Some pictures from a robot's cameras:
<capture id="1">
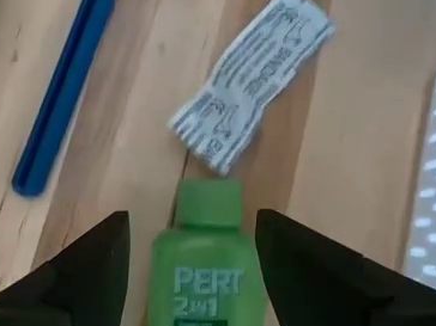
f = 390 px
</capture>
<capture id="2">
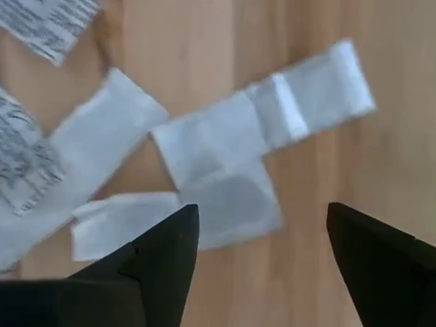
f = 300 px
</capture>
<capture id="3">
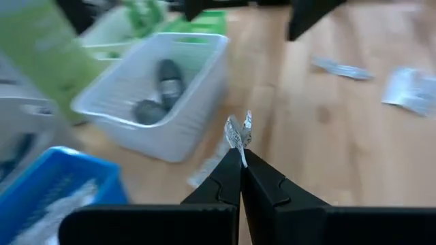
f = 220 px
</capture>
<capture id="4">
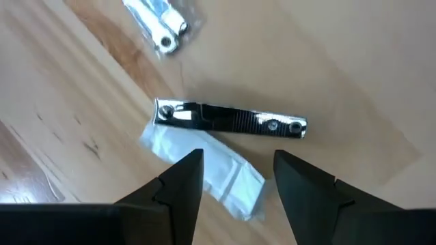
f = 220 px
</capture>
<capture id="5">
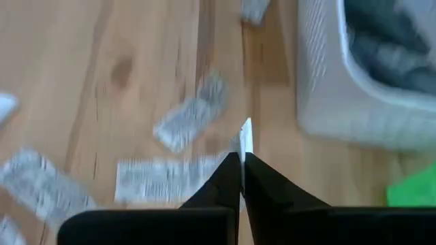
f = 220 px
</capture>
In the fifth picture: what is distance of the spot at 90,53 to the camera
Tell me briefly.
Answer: Roughly 198 mm from the viewpoint.
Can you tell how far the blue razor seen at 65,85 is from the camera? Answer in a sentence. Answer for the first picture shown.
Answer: Its depth is about 136 mm.
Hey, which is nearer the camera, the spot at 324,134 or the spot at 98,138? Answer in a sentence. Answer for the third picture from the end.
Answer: The spot at 324,134 is nearer.
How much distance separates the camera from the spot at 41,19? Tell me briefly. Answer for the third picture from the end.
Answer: Somewhere near 285 mm.
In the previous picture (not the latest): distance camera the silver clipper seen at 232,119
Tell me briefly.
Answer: Roughly 118 mm.
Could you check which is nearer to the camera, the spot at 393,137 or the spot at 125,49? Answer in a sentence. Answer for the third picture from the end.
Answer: The spot at 393,137 is closer to the camera.
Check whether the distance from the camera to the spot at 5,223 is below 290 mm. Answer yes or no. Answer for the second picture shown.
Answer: yes
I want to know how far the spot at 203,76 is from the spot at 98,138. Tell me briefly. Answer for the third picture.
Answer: Looks like 210 mm.
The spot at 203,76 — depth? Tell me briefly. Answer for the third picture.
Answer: Approximately 271 mm.
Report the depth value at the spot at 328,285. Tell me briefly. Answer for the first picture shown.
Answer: 73 mm from the camera.
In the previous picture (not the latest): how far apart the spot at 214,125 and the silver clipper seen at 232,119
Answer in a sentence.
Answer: I'd say 10 mm.
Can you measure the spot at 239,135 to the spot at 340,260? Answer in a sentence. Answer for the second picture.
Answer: That's roughly 59 mm.
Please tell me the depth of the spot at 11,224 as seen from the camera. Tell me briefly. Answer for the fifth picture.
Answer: About 143 mm from the camera.
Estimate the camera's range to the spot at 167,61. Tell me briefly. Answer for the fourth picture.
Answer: Looks like 130 mm.
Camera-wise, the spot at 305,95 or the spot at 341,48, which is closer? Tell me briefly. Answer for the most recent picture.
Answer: Should be the spot at 341,48.
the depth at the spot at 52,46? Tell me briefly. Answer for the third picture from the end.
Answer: Roughly 303 mm.
